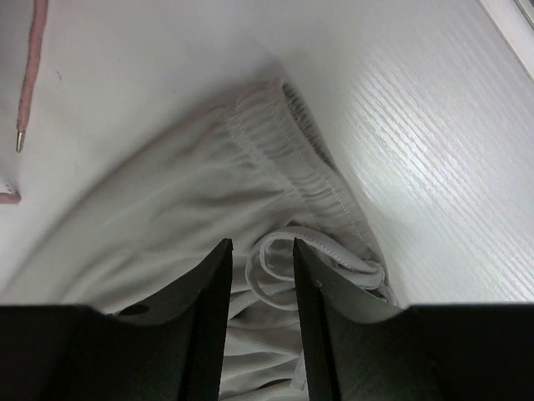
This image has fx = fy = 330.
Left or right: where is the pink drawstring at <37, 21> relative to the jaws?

Left.

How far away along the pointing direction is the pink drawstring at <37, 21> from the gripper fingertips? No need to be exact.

11 centimetres.

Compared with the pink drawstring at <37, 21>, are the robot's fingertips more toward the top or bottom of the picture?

Bottom.

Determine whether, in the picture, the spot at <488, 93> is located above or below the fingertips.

Above.

